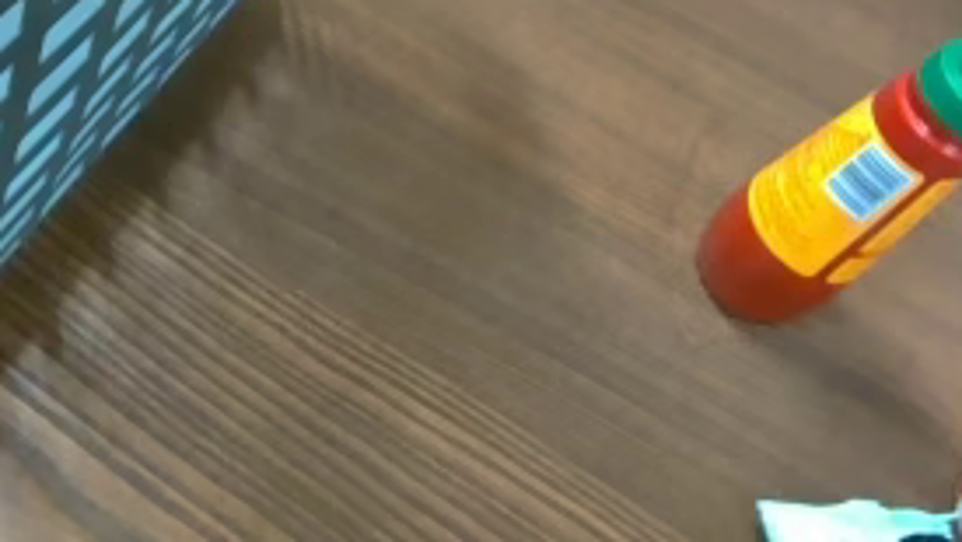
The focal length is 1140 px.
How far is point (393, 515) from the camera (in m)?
0.421
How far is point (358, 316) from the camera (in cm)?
46.3
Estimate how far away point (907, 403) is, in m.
0.518
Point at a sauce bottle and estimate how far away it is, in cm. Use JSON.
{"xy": [844, 194], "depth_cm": 44.6}
